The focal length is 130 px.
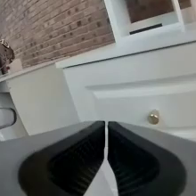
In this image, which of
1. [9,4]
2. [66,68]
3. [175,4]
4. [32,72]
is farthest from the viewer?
[9,4]

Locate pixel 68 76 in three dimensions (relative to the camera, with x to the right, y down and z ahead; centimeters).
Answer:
(-6.5, -4.6, 29.5)

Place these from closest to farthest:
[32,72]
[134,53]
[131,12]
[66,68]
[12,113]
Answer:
1. [12,113]
2. [134,53]
3. [66,68]
4. [131,12]
5. [32,72]

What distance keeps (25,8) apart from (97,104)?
4.882 ft

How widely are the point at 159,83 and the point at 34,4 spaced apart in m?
1.436

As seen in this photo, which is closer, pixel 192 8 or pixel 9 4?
pixel 192 8

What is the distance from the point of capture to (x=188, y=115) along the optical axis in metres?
0.207

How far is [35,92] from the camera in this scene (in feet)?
2.821

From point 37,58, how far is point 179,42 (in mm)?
1467

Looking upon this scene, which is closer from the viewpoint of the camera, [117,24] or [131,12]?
[117,24]

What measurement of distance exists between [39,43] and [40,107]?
0.729 m

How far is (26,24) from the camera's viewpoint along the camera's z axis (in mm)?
1231

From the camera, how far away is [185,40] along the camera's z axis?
15.2 centimetres

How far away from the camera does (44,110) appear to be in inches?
36.43

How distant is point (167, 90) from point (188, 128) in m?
0.087

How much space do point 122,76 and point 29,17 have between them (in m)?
1.451

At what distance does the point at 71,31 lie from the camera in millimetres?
997

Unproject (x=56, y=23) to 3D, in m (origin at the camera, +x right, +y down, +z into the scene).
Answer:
(-0.379, -0.630, 1.031)

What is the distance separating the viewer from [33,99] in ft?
2.799

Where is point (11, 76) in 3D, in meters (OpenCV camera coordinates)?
(-0.505, -0.100, 0.715)

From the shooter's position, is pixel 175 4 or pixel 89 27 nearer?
pixel 175 4

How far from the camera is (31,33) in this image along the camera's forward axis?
124.4 cm

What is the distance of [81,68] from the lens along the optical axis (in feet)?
0.875
